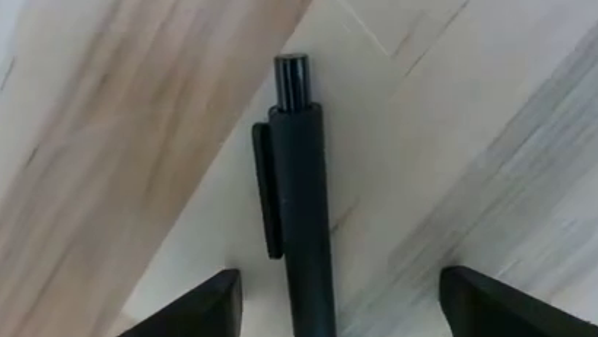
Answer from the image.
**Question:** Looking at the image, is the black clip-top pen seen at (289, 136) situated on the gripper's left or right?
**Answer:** left

